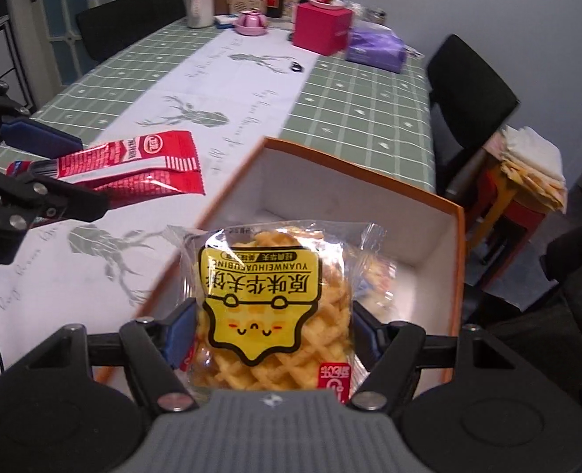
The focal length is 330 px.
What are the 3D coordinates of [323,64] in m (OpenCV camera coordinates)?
(0.081, -0.408, 0.709)

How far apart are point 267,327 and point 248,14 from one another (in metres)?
0.905

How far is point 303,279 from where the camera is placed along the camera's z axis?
5.06 inches

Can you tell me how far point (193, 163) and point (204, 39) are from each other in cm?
78.2

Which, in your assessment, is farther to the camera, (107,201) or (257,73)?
(257,73)

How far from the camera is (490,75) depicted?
575mm

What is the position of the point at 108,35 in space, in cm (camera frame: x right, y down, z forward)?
(-51.1, -57.1, 70.2)

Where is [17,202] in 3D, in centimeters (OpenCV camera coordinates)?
(-10.2, -1.2, 9.2)

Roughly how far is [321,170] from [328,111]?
298 mm

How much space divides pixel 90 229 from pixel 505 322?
70.5 cm

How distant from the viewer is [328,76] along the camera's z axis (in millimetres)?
669

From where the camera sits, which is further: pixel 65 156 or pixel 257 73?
pixel 257 73

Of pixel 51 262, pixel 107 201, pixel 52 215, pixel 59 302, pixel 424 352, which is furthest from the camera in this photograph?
pixel 51 262

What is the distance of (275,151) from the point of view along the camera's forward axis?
1.079 feet

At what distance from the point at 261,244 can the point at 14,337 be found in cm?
33.8

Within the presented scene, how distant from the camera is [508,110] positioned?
1.635ft

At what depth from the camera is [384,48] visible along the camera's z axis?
69.1 centimetres

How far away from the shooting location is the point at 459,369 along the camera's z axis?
0.218 ft

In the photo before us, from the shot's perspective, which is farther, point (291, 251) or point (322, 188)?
point (322, 188)

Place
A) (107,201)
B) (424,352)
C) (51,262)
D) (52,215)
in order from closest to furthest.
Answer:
(424,352) → (52,215) → (107,201) → (51,262)

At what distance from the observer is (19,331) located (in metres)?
0.266

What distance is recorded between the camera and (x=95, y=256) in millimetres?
341

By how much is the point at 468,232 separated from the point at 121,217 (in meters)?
1.067
